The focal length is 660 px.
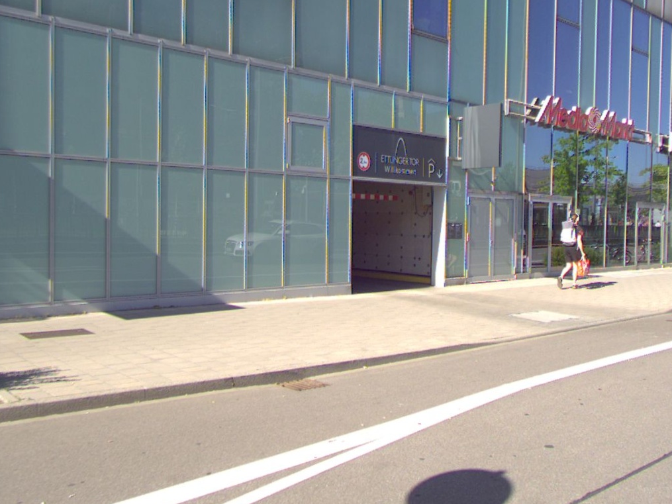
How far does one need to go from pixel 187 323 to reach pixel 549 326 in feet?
19.9

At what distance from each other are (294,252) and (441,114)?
561 centimetres

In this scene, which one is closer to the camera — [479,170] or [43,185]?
[43,185]

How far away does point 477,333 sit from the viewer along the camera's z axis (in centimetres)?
1036

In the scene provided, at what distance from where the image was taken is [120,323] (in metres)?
9.79

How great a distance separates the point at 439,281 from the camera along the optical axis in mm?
17041

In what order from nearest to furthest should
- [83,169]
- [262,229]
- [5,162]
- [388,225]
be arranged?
[5,162], [83,169], [262,229], [388,225]

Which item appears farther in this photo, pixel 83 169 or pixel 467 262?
pixel 467 262

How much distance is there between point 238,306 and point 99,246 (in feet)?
8.51

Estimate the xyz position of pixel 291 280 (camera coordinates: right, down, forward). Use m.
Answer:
(-0.93, 0.57, 13.57)

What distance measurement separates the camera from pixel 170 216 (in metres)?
11.7

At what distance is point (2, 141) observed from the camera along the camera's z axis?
981 cm

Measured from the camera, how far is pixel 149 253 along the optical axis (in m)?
11.5

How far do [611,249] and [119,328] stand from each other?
23.6 meters

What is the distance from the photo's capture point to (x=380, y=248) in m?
19.3

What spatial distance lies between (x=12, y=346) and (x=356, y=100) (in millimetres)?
8965

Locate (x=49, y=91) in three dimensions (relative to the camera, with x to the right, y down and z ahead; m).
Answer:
(-4.53, -2.44, 10.24)

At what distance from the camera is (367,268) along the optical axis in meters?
19.8

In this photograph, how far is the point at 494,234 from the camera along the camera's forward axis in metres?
18.1

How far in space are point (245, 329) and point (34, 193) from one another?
395cm

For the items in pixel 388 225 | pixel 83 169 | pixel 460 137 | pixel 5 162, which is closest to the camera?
pixel 5 162

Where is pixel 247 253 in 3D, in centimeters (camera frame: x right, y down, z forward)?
(-174, 3, 1279)

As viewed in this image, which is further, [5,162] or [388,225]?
[388,225]
